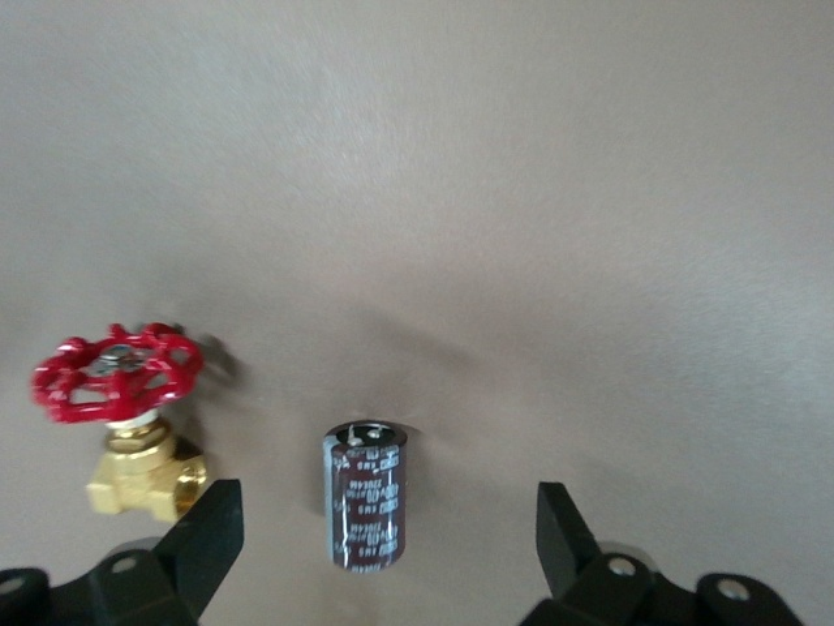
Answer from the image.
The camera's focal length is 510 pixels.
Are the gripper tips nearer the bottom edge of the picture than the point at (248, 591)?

no

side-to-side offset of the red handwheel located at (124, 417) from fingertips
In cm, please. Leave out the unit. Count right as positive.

-8.5

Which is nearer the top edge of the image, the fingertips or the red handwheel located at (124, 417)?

the red handwheel located at (124, 417)

